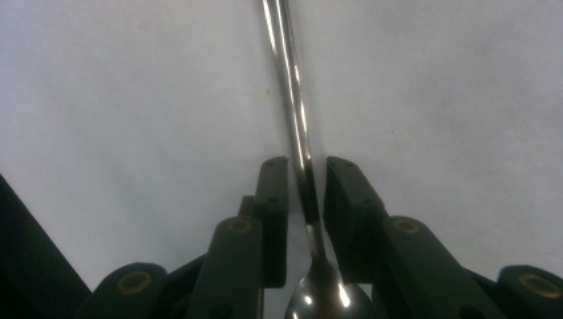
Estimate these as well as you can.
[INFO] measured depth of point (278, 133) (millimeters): 111
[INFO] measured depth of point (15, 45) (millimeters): 111
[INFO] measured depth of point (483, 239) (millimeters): 111
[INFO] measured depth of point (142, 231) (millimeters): 116
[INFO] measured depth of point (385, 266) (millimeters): 64
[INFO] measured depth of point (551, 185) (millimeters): 108
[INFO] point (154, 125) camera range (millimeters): 112
